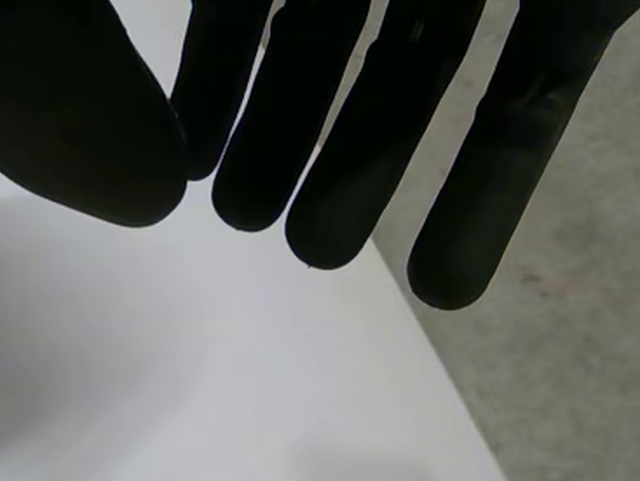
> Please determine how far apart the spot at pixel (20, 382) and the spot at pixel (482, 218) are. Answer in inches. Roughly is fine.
about 7 inches
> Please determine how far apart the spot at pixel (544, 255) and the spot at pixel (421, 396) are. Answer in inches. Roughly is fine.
about 7 inches
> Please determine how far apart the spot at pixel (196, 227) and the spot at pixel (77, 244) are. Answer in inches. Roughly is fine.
about 4 inches
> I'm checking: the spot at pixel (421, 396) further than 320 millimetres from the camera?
yes
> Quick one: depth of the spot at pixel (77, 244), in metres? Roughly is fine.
about 0.29 metres
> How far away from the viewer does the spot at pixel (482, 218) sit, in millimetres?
about 123 millimetres
